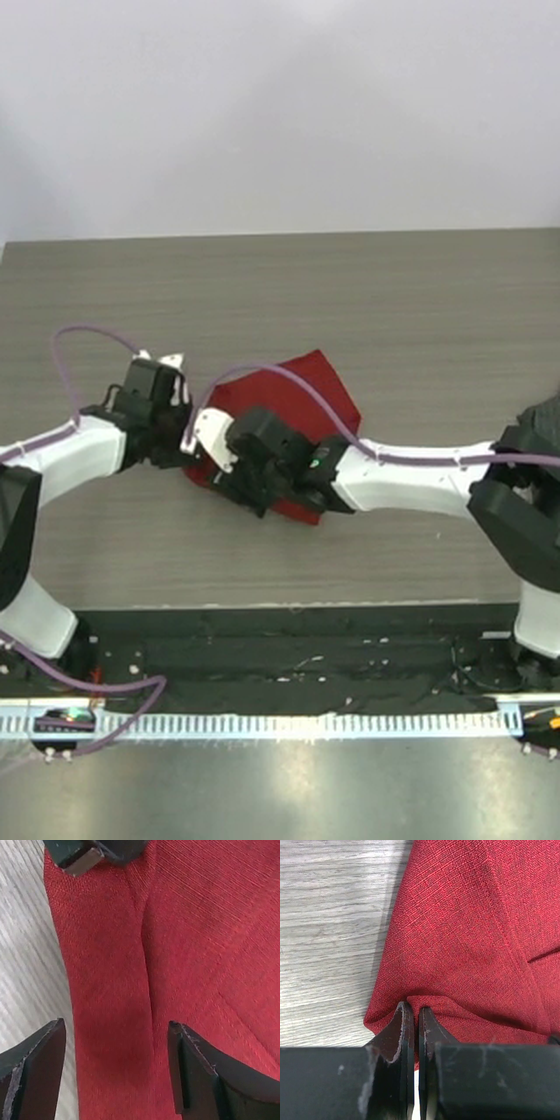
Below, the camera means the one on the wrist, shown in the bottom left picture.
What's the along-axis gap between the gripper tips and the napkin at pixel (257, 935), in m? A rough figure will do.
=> 0.07m
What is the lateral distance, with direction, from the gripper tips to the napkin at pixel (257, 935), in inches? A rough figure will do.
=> Right by 3in
